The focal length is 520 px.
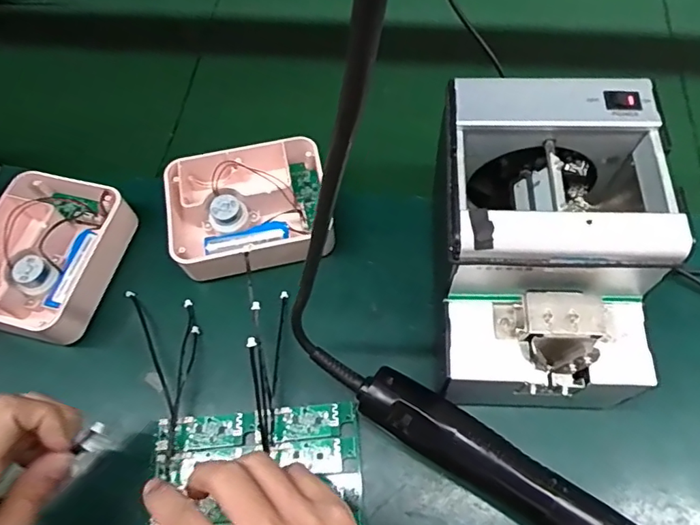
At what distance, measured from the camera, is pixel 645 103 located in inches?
12.19

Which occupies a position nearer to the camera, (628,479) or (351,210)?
(628,479)

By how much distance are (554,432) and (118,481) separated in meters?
0.33

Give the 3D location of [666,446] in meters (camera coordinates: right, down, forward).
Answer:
(0.230, 0.133, 0.371)

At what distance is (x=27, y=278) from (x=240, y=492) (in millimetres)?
267

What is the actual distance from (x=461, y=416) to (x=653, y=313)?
180 mm

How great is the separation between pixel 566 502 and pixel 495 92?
25.6 centimetres

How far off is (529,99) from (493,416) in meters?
0.23

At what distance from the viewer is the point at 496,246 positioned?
28.0 cm

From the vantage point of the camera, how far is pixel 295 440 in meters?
0.37

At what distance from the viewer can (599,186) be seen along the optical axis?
14.28 inches

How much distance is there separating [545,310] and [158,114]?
758 mm

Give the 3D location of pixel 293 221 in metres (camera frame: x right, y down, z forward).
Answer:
(-0.047, -0.034, 0.433)

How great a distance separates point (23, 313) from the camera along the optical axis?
1.391 ft

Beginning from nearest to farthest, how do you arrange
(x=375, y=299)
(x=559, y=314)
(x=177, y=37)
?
(x=559, y=314)
(x=375, y=299)
(x=177, y=37)

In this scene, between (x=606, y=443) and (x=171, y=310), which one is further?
(x=171, y=310)

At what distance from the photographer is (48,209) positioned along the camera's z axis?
0.43 m

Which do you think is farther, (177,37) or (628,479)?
(177,37)

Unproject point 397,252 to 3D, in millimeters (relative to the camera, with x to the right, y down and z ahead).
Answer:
(41, -9, 448)

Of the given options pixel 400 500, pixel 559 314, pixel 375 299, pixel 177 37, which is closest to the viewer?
pixel 559 314

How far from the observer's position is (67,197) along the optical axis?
45.4cm

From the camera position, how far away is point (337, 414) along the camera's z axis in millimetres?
380

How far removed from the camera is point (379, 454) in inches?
14.68
